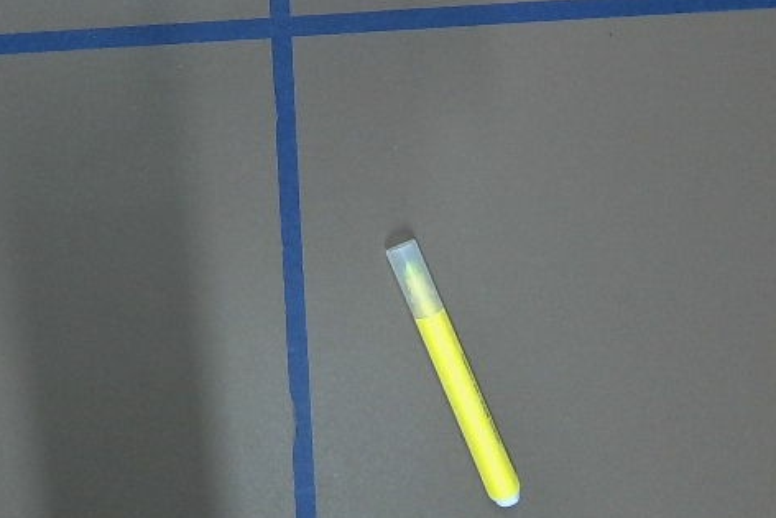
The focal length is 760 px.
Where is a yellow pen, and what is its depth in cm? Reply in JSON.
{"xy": [490, 457], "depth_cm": 36.8}
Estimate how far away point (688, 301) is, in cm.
37.1
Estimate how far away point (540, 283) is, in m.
0.373
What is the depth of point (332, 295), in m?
0.375
